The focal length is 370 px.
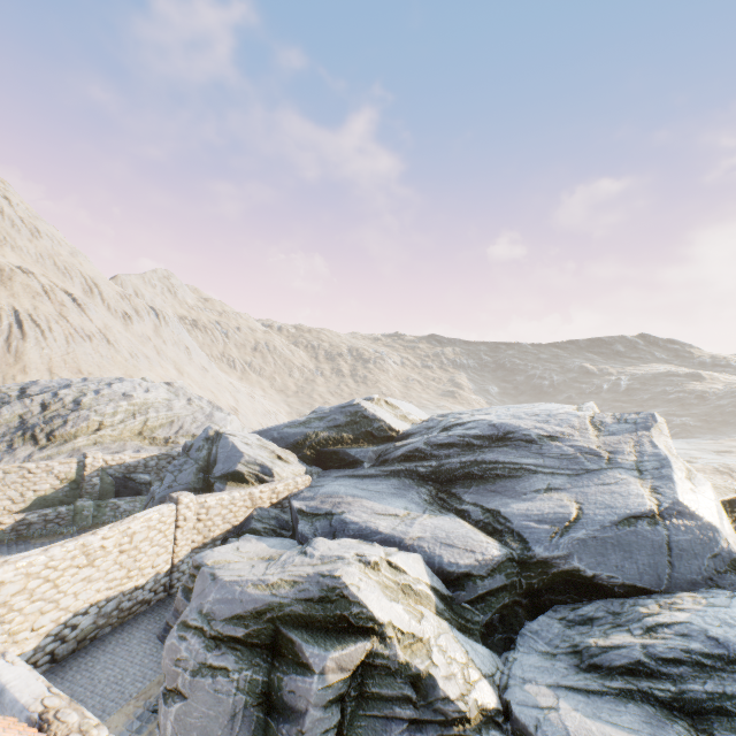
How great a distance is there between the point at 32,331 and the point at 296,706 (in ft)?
193

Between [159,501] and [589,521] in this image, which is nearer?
[589,521]

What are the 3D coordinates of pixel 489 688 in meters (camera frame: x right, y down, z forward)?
(2.53, 6.67, 7.66)

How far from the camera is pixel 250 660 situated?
7.28 meters

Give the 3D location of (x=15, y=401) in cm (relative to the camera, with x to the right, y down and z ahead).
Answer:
(-2227, 214, 2325)

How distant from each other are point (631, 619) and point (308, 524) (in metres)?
9.27

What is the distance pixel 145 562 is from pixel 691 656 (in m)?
14.0

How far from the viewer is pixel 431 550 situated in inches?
403

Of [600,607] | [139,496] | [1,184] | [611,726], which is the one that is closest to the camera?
[611,726]

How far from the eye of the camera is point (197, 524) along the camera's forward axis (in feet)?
43.4

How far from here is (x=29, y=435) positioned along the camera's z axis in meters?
21.1

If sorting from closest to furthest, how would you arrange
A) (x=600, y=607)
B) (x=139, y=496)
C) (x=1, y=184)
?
(x=600, y=607) → (x=139, y=496) → (x=1, y=184)

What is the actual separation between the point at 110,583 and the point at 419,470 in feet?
37.4

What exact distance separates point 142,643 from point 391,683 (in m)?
7.48

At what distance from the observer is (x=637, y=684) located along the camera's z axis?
23.0 ft

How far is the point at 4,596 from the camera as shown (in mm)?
8117

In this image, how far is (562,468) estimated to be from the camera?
44.2 ft

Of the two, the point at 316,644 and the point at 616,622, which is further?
the point at 616,622

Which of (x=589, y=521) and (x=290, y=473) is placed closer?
(x=589, y=521)

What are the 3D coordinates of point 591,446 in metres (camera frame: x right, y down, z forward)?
(8.61, 3.03, 14.17)

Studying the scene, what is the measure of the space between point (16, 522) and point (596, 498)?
2259 centimetres

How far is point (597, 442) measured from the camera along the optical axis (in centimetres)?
1457

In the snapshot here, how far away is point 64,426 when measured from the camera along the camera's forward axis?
72.6 ft
